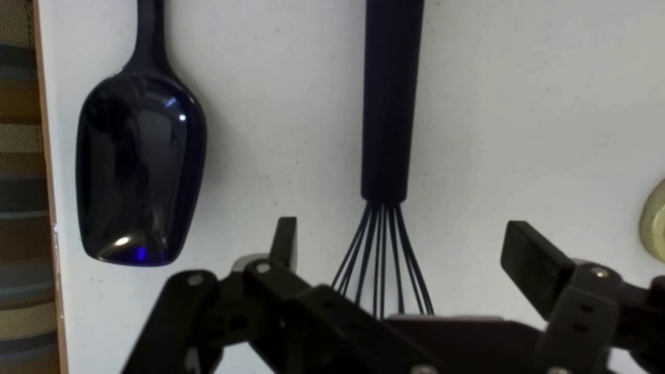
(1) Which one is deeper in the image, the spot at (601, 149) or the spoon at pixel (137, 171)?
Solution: the spot at (601, 149)
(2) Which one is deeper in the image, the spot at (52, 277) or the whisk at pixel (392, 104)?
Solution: the spot at (52, 277)
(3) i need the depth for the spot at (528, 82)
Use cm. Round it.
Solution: 19 centimetres
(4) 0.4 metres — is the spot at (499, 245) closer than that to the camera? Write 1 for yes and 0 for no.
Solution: 1
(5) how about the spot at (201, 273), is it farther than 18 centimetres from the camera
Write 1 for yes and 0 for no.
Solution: 0
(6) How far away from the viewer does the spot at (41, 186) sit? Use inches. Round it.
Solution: 10 inches
